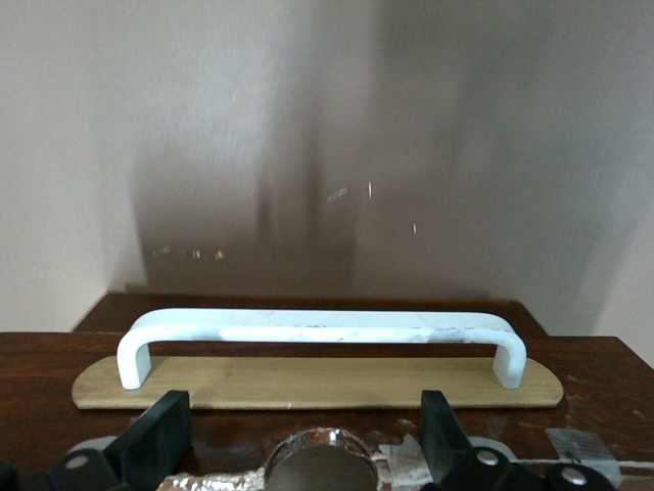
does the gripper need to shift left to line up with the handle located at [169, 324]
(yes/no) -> yes
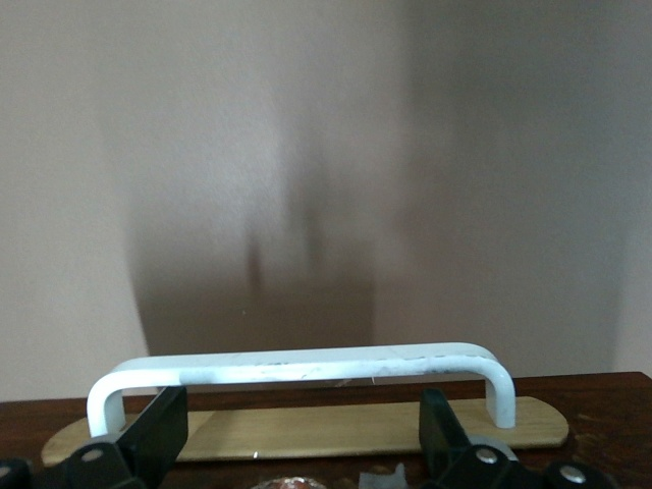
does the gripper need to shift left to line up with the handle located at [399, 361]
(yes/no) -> no
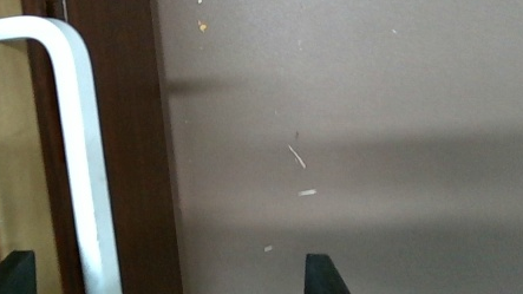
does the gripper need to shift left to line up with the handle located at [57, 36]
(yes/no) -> yes
